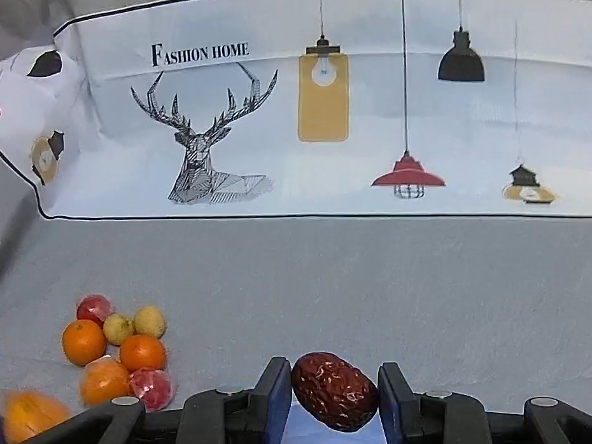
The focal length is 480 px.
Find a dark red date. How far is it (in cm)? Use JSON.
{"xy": [333, 392], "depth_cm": 13.1}
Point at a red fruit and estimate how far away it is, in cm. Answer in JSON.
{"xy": [153, 386], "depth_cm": 30.5}
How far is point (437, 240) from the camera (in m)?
0.446
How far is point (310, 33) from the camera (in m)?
0.526
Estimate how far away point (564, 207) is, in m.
0.474
